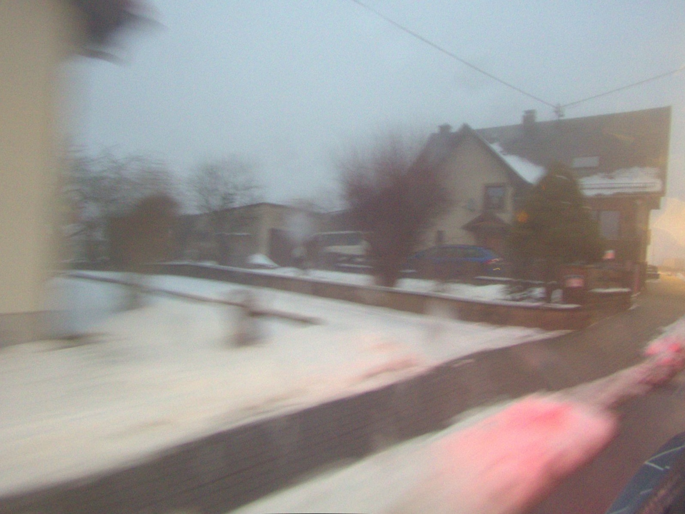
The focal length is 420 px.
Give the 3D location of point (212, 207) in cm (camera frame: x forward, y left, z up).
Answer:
(1288, 401, 149)

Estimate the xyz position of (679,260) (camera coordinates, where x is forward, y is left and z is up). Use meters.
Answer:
(82.50, -62.01, -0.51)

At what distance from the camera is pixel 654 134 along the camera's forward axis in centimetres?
2116

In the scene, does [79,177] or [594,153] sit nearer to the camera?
[79,177]

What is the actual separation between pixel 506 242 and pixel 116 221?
7.67 meters

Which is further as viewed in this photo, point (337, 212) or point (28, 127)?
point (337, 212)

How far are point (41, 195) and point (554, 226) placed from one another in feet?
28.7

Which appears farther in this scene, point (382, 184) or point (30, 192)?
point (382, 184)

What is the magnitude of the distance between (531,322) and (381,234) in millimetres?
3454

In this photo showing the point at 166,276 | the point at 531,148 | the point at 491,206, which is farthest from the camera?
the point at 531,148

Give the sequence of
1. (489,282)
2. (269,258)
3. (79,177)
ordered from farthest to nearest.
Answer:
(269,258) > (489,282) > (79,177)

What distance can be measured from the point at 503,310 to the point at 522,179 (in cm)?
1498

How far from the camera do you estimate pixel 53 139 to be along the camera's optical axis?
15.5 ft

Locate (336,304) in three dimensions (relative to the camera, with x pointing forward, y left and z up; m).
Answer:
(8.95, 0.14, -0.96)

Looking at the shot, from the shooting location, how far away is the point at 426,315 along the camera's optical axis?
815 cm

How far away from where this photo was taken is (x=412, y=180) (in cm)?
922

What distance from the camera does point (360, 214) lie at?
9.94 m

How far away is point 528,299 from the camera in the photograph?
30.2ft

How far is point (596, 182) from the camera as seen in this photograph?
64.8 feet

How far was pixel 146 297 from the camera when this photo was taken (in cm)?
736

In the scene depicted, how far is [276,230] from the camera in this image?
24.0m

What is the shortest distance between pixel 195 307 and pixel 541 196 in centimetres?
727

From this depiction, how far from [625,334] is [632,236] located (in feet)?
41.2
